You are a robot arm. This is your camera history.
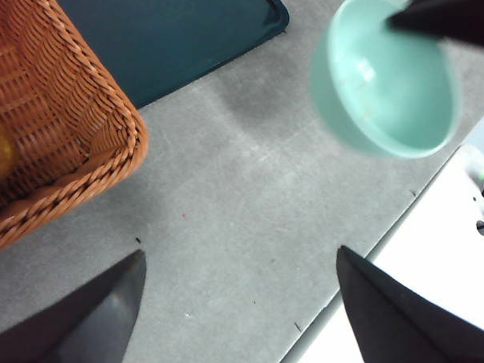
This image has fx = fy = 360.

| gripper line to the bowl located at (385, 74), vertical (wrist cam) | 4 centimeters up. |
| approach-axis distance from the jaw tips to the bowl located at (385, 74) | 20 centimeters. |
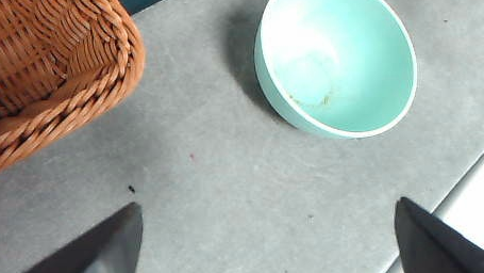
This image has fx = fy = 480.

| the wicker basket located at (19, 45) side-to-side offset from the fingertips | 15 centimeters to the left. |
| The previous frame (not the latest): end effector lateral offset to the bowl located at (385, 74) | 11 centimeters to the right. |
